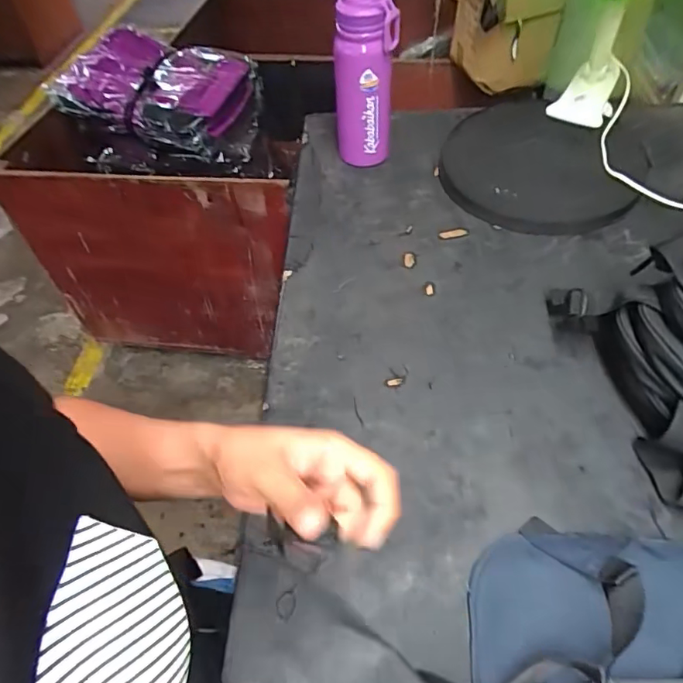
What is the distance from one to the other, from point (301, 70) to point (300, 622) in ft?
4.78

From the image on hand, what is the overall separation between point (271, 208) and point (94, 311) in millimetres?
709

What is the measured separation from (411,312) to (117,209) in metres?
0.84

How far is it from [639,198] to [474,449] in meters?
0.45

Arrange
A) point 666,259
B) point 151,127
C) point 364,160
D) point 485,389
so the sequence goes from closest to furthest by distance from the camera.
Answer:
point 666,259
point 485,389
point 364,160
point 151,127

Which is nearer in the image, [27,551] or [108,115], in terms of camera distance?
[27,551]

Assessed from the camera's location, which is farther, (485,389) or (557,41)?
(557,41)

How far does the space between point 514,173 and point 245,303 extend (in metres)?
0.80

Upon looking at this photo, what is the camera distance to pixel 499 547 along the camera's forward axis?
42.0 cm

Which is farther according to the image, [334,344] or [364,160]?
[364,160]

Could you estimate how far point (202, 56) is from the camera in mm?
1348

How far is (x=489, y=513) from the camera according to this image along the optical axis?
0.44 meters

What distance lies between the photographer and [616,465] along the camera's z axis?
46.7 centimetres

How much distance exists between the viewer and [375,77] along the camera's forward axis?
0.66 meters

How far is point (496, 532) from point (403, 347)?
21.3 cm

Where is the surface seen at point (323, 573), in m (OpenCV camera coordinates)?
(-0.015, 0.190, 0.413)

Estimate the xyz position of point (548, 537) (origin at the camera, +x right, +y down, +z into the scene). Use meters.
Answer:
(0.174, 0.164, 0.423)

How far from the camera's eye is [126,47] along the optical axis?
136.9 centimetres

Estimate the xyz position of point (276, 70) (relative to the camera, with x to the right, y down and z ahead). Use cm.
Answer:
(-18.9, -78.3, 145.5)

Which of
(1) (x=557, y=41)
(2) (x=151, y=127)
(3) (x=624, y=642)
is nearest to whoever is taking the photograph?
(3) (x=624, y=642)

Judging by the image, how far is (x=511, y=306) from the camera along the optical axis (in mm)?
603

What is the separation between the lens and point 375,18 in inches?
24.88

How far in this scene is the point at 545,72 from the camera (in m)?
1.16
